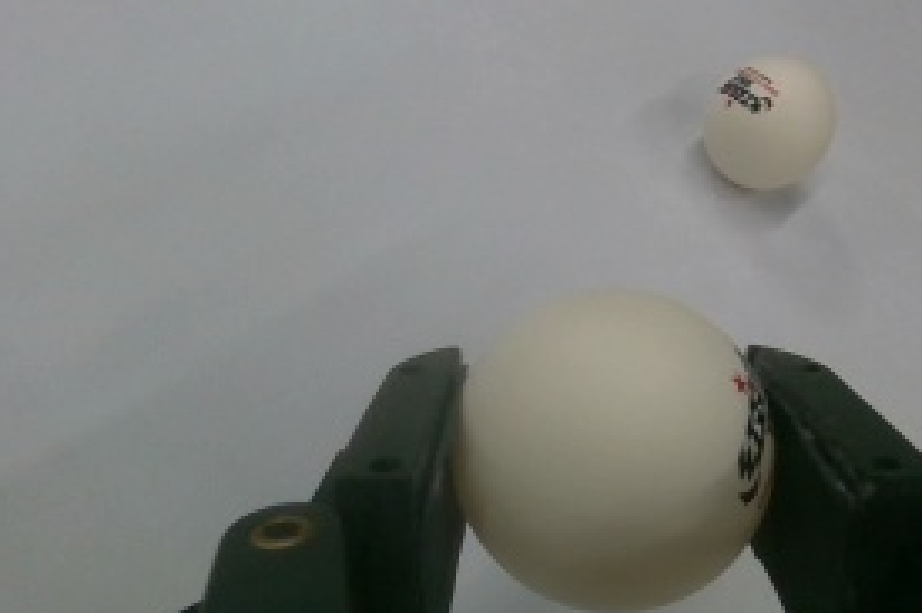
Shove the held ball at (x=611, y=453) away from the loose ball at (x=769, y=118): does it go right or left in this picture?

left

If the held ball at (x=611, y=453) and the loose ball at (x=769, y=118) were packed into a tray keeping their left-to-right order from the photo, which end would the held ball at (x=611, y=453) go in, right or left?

left

